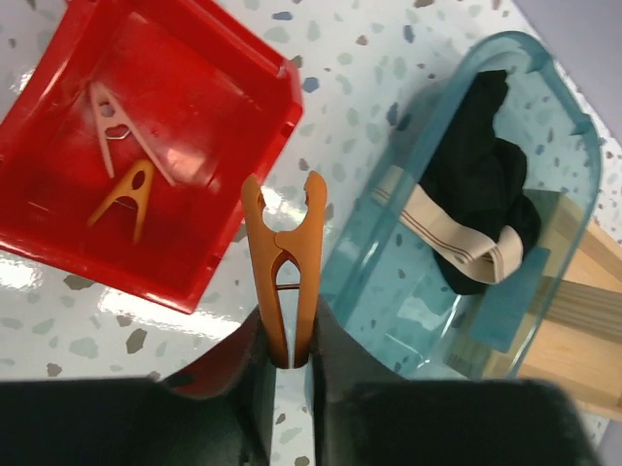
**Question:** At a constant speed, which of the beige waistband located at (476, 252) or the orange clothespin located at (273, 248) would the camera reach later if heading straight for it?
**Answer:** the beige waistband

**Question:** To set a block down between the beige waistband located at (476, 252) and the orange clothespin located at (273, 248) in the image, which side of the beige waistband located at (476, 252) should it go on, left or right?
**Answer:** left

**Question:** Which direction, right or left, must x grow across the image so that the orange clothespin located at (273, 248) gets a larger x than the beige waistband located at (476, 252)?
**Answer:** left

